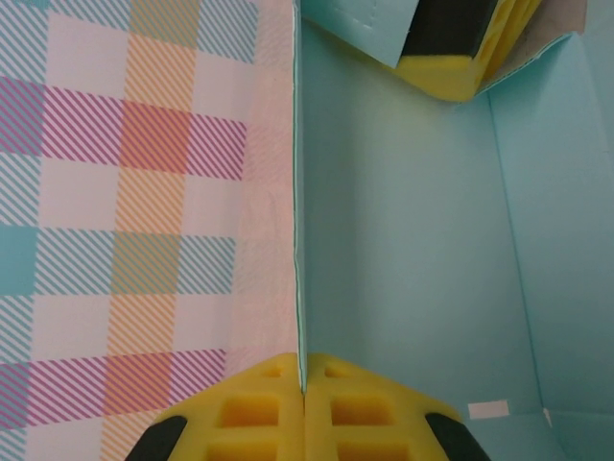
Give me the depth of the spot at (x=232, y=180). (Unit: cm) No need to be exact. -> roughly 57 cm
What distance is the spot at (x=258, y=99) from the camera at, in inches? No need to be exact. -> roughly 20 in
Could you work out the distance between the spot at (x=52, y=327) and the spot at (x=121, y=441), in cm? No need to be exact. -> roughly 20 cm
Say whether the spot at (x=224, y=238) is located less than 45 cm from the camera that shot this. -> no
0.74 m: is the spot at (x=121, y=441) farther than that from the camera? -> no
